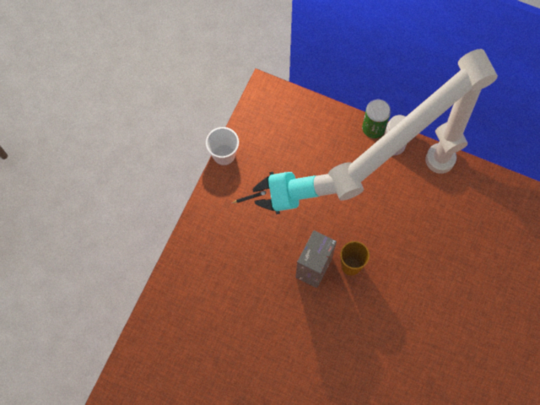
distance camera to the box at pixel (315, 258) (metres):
2.05
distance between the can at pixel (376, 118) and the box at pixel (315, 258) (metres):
0.43
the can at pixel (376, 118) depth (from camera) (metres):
2.22
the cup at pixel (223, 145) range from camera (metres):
2.32
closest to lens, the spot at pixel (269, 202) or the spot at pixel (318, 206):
spot at pixel (269, 202)
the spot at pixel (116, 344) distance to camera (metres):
2.15
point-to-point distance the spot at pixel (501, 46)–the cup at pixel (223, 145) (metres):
0.82
